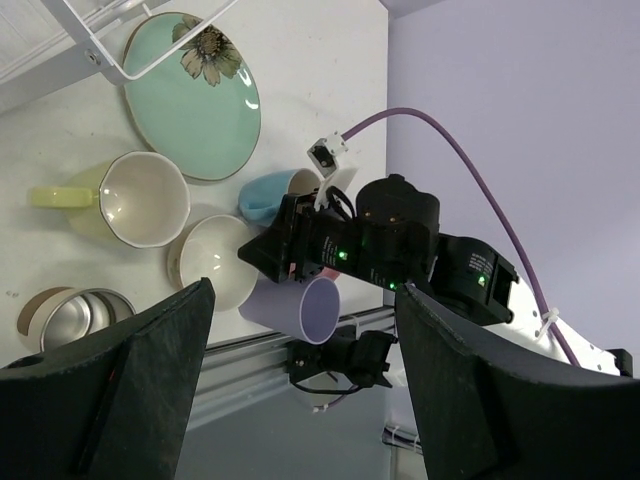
- Which way, right or left, should the bowl at (205,250) be pushed, as seen from the camera, to bring it to the middle of the picture?
- right
- Suppose this picture is shown in a mirrored, selfie-style preview. Does the yellow mug at (132,199) appear on the right or left side of the light blue mug at (261,195)?
- right
- Which side should I shove the yellow mug at (132,199) from, left or right, so it slides out of the frame across the closer side edge?
- right
- Which side of the light blue mug at (261,195) is its near side to the gripper, right or left, as the camera sees it?
- right
